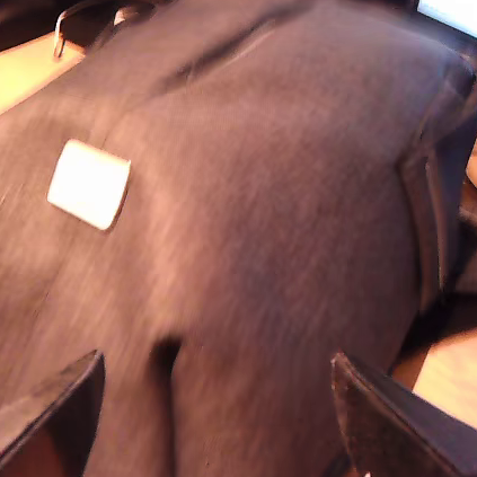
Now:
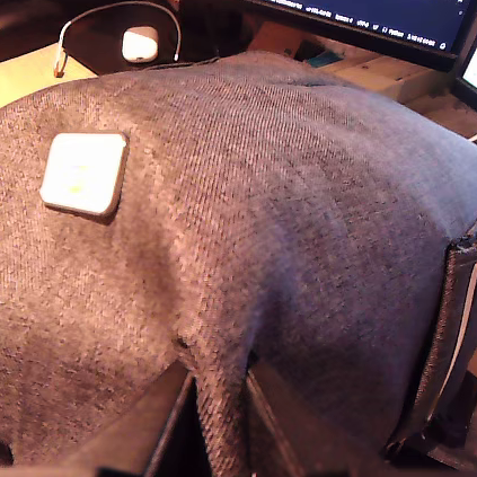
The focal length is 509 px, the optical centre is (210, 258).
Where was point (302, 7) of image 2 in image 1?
out of view
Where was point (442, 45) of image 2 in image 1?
out of view
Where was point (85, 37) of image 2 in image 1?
[79, 25]
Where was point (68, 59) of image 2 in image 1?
[65, 43]
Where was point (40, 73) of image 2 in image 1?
[40, 58]
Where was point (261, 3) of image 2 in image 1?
out of view
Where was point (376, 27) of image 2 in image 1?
out of view
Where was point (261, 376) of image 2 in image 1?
on the gripper
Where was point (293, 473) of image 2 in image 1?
on the gripper
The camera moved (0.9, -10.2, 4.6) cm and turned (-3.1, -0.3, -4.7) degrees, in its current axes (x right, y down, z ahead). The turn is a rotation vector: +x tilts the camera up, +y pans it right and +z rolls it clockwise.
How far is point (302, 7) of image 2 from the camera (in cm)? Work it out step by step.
Match in image 1: out of view, so can't triangulate
Depth ≈ 47.9 cm
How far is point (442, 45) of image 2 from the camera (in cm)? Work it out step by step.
Match in image 1: out of view, so can't triangulate
Depth ≈ 43.9 cm
